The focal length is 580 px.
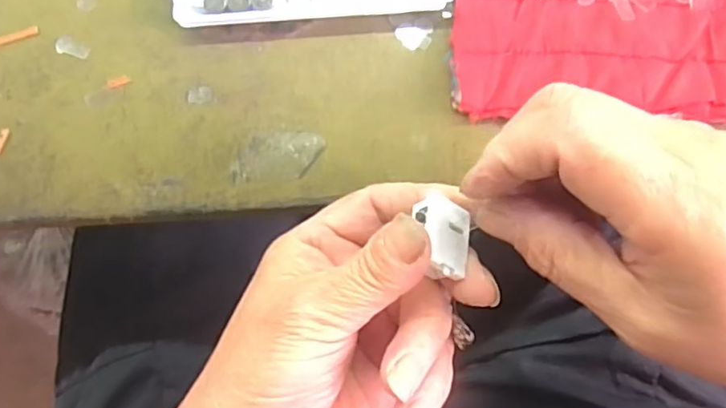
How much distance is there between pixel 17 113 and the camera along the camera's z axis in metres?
0.268

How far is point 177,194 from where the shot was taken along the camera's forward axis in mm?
264

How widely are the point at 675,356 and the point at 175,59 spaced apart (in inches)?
9.32

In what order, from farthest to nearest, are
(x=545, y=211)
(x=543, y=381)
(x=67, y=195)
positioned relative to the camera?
(x=543, y=381) > (x=67, y=195) > (x=545, y=211)

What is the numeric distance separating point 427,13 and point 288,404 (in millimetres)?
187

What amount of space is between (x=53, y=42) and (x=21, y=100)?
0.106 feet

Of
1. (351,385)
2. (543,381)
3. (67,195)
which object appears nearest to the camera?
(351,385)

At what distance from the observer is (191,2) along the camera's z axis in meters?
0.266

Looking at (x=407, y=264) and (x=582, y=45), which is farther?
(x=582, y=45)

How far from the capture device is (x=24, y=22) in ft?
0.907

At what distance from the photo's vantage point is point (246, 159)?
0.267 meters

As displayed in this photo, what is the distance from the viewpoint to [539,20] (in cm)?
27.1

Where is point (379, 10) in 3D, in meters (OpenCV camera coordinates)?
(0.008, -0.096, 0.275)

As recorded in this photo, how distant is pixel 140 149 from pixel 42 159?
46mm

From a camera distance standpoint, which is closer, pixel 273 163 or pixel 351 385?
pixel 351 385

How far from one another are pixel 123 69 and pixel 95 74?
0.014m

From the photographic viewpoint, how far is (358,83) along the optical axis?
27.3cm

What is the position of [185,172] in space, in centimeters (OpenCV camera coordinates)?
(-8.2, -1.5, 26.6)

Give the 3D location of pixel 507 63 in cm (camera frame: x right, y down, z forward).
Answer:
(6.8, -6.7, 26.8)

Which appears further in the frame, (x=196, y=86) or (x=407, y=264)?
(x=196, y=86)

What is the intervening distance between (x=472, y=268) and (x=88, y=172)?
17.9 cm

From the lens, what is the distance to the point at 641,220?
148mm

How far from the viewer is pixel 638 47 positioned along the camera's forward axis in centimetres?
26.9
